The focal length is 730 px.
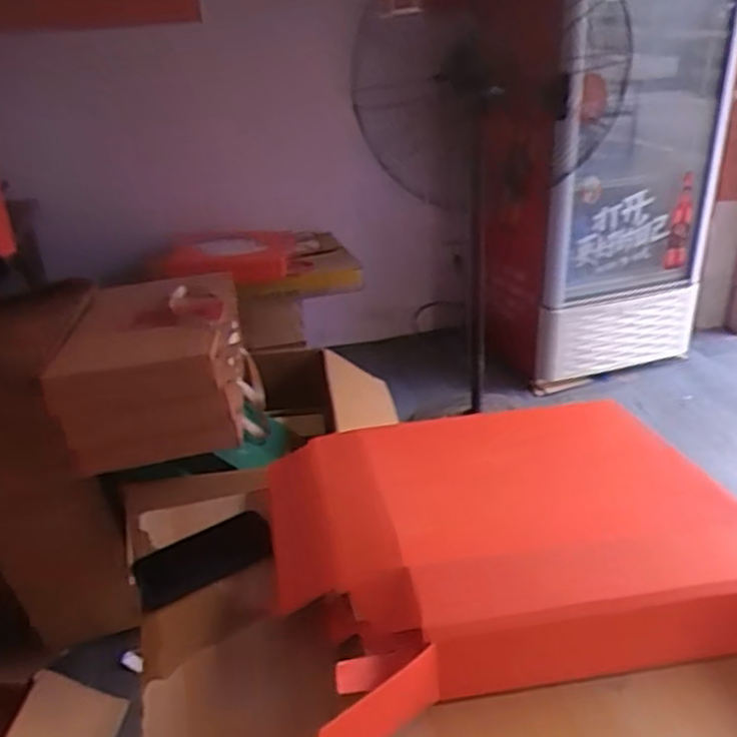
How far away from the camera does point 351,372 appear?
2.28m

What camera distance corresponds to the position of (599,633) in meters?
0.68

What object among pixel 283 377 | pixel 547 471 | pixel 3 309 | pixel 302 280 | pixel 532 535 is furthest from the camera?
pixel 302 280

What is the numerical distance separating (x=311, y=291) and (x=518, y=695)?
2053mm

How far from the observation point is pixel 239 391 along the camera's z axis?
5.483 ft

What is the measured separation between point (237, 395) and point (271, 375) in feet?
1.37

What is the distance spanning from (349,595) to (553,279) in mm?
2193

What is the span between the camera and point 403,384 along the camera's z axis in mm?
2825

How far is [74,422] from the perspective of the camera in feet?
4.51

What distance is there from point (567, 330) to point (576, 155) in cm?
82.7

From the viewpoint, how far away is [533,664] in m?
0.68

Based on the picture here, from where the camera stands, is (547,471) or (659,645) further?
(547,471)

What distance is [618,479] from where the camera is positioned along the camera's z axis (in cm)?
86.8

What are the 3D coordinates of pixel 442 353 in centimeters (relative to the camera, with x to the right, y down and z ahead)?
(29.3, -5.8, 289.0)

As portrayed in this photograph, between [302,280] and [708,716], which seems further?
[302,280]

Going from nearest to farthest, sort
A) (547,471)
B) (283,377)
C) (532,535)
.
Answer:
(532,535) < (547,471) < (283,377)

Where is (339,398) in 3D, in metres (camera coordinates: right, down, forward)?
(-0.082, 0.085, 2.078)

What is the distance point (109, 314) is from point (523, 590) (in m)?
1.21

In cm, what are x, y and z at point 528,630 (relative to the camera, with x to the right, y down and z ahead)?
(14.8, 24.3, 67.3)

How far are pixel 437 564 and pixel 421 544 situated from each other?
0.128 feet

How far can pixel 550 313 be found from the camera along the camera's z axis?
282.4cm

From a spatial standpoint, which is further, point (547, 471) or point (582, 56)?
point (582, 56)

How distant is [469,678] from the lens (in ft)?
2.19
